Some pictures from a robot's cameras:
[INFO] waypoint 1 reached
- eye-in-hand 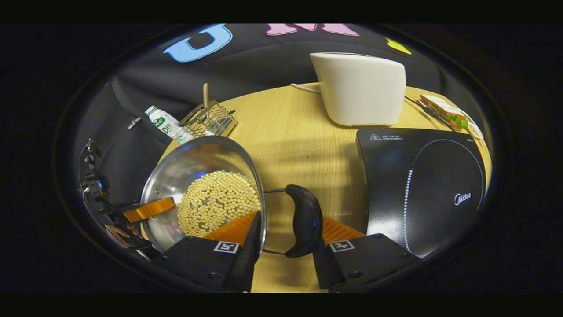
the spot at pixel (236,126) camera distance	33.5 centimetres
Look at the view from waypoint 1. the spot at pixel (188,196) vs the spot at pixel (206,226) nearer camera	the spot at pixel (206,226)
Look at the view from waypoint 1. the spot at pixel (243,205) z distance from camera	17.9 centimetres
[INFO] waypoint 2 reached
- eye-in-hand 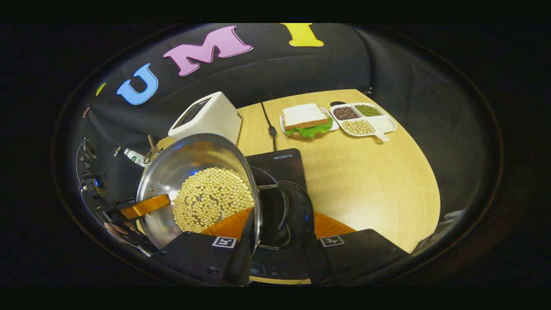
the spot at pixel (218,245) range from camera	6.1 centimetres
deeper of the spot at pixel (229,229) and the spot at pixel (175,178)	the spot at pixel (175,178)
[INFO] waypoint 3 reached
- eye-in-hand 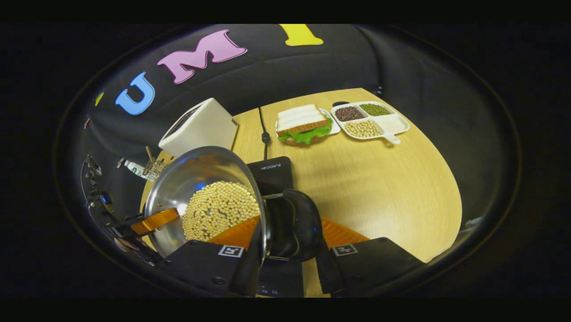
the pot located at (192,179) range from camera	21.3 centimetres
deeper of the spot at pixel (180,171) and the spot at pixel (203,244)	the spot at pixel (180,171)
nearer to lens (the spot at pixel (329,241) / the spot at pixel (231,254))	the spot at pixel (231,254)
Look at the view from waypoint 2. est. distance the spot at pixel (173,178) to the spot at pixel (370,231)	32.2 centimetres
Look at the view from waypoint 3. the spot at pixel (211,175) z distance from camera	21.7 centimetres
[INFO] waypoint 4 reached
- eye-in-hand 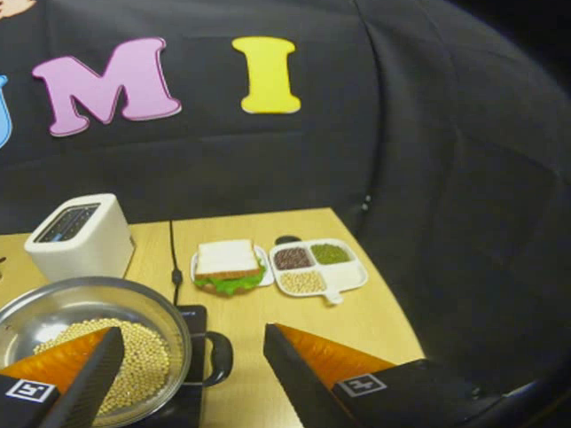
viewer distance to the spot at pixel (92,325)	25.0 centimetres
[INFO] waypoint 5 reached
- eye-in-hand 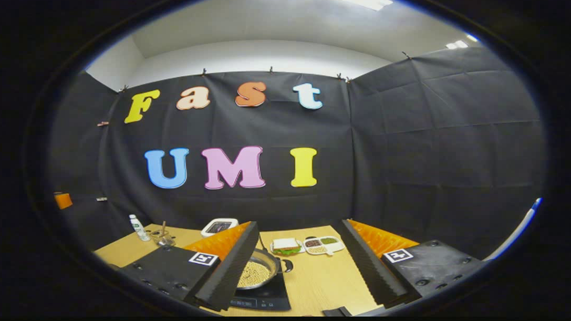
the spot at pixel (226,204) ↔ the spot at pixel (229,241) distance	88.4 centimetres
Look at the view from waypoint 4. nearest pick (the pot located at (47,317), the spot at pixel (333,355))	the spot at pixel (333,355)
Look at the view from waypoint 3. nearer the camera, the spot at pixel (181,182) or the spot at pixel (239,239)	the spot at pixel (239,239)
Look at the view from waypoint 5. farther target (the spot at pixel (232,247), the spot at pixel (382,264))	the spot at pixel (232,247)
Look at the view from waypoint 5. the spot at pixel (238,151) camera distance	91.4 centimetres
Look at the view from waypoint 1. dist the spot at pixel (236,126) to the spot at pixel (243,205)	25.8 centimetres
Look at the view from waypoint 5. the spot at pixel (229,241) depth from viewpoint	9.9 centimetres
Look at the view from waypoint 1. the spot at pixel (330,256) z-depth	5.7 centimetres
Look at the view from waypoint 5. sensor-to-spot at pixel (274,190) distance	93.6 centimetres
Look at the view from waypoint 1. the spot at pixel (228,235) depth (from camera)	8.9 centimetres
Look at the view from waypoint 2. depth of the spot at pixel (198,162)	21.6 centimetres
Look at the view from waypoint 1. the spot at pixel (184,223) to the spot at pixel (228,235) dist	17.9 centimetres
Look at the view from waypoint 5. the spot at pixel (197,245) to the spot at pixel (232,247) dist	2.7 centimetres
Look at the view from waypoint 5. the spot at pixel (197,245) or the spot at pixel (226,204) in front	the spot at pixel (197,245)
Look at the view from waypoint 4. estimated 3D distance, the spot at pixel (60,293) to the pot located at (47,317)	5.1 centimetres
